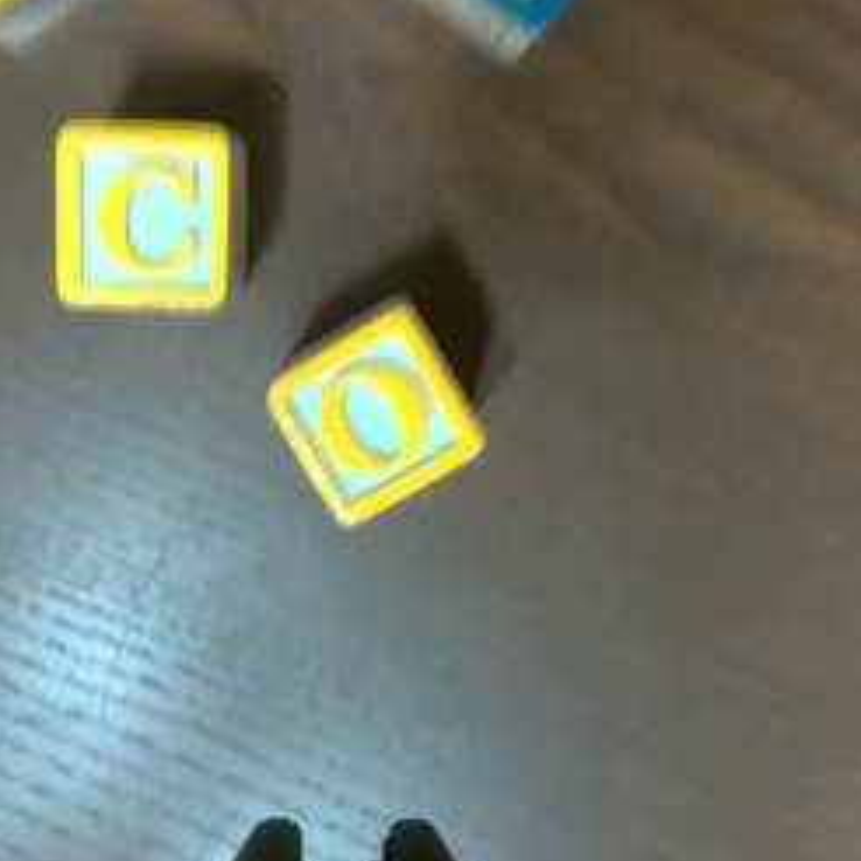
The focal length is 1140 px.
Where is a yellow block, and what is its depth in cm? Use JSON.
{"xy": [148, 173], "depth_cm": 19.2}
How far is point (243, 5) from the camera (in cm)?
21.4
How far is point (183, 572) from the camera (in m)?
0.240
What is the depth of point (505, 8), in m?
0.184
